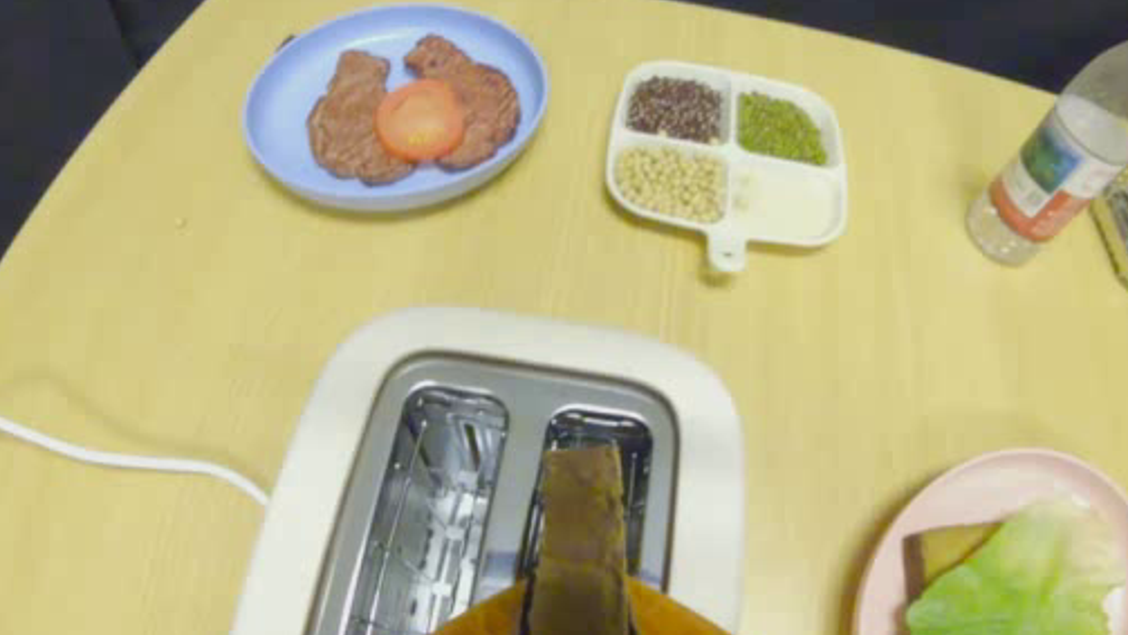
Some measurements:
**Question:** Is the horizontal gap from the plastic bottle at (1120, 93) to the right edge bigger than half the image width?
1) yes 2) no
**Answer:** 2)

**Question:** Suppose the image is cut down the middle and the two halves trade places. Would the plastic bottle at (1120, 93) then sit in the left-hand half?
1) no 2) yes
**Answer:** 2)

